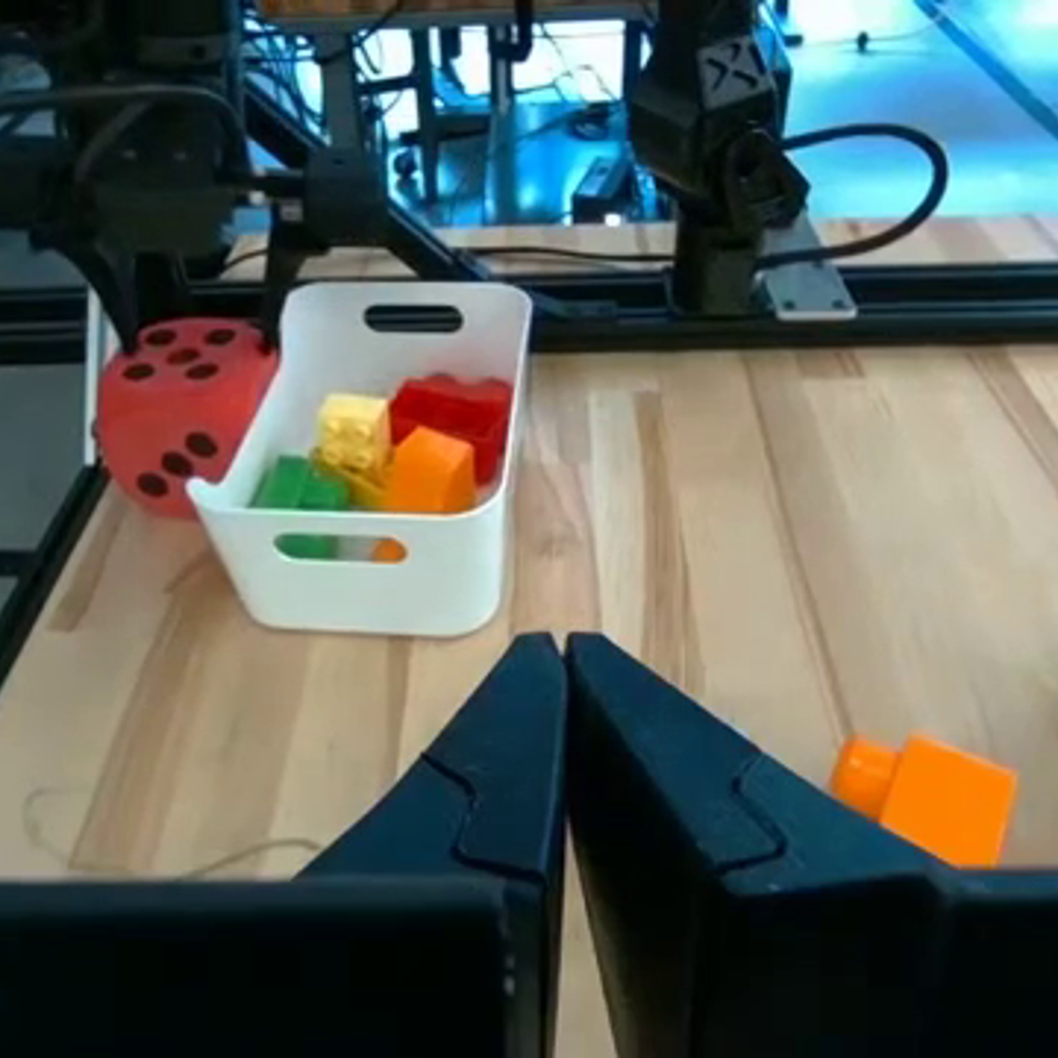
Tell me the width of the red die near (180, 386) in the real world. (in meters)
0.073 m

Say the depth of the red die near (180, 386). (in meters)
0.467 m

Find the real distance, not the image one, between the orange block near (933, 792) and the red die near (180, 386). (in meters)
0.370 m

